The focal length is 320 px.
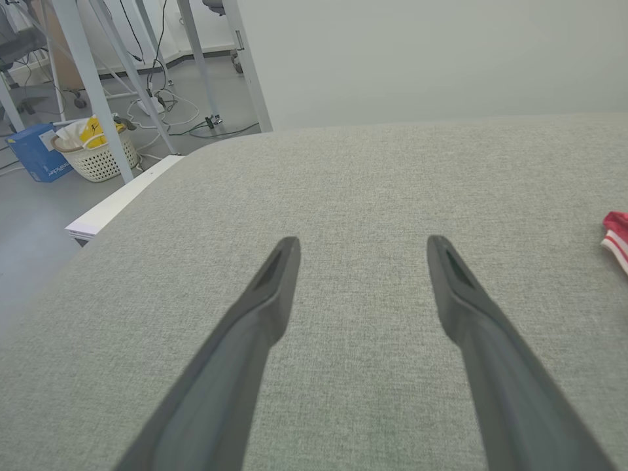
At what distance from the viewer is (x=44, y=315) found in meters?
0.272

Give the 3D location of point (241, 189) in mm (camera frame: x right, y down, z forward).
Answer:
(-75, -49, 341)

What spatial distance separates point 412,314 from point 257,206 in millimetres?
181

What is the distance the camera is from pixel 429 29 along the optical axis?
50.9 centimetres

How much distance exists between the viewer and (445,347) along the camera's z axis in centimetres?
17.1

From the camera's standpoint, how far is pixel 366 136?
38.4 cm

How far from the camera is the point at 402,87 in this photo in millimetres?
588

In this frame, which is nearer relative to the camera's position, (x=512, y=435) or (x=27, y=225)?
(x=512, y=435)

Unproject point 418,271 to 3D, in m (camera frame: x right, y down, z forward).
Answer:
(0.070, 0.024, 0.210)

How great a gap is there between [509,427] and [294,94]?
2.316 feet

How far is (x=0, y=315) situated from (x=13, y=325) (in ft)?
2.989

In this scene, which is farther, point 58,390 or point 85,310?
point 85,310

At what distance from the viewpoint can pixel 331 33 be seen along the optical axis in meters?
0.563

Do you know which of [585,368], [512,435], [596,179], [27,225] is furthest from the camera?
[27,225]

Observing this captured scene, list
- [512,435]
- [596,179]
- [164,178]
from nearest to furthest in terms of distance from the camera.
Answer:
[512,435], [596,179], [164,178]

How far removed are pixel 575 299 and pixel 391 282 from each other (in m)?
0.109

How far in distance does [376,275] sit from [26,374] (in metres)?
0.246

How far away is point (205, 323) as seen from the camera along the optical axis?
0.730ft

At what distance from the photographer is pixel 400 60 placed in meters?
0.557

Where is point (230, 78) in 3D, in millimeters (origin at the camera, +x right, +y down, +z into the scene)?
(-574, -1087, 2222)

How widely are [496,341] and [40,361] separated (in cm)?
29.1

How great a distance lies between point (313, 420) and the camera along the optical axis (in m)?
0.166

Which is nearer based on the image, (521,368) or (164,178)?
(521,368)
